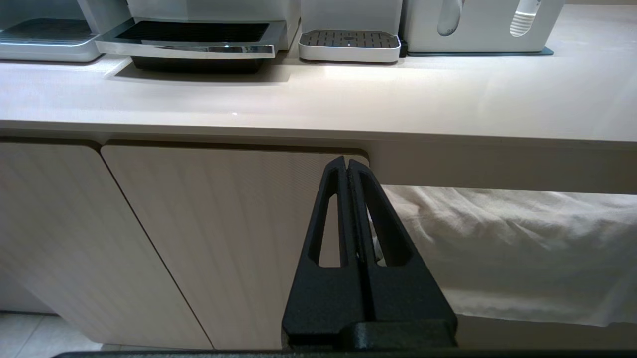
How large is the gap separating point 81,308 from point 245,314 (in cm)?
47.8

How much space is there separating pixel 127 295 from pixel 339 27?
82.0 cm

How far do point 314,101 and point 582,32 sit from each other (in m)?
0.702

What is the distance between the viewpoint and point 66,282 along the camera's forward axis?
0.803m

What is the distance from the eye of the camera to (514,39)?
62.2 centimetres

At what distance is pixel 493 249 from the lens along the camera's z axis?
2.501 feet

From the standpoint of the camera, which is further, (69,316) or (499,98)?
(69,316)

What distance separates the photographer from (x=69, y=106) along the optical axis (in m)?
0.490

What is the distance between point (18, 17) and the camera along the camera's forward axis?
0.677 meters

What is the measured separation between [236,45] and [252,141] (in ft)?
0.534

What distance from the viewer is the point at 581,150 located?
0.439 metres

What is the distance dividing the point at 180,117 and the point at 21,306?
4.075ft

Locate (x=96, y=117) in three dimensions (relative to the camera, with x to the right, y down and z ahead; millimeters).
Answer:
(-321, -95, 465)

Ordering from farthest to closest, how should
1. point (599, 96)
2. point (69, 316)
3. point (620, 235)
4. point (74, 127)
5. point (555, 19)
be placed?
point (69, 316) → point (620, 235) → point (555, 19) → point (599, 96) → point (74, 127)

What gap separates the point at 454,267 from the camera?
793 millimetres

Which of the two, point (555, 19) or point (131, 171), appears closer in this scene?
point (131, 171)

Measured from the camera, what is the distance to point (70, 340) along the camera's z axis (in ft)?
3.637

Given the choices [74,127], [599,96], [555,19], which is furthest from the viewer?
[555,19]

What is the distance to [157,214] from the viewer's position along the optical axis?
58.1cm

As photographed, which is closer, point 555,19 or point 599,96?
point 599,96

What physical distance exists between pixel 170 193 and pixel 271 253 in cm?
22.3

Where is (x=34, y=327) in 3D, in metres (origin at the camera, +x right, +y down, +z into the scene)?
(-1.012, 0.515, 1.147)

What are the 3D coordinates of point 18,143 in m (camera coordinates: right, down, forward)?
(-0.456, -0.060, 0.488)
